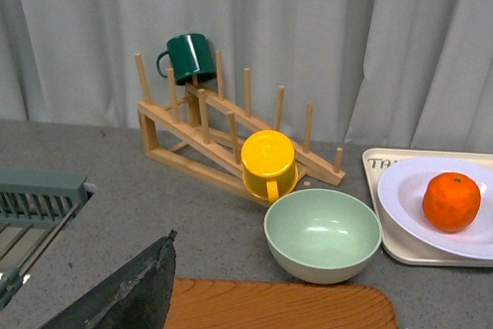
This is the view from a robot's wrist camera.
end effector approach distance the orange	0.343 m
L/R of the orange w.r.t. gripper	right
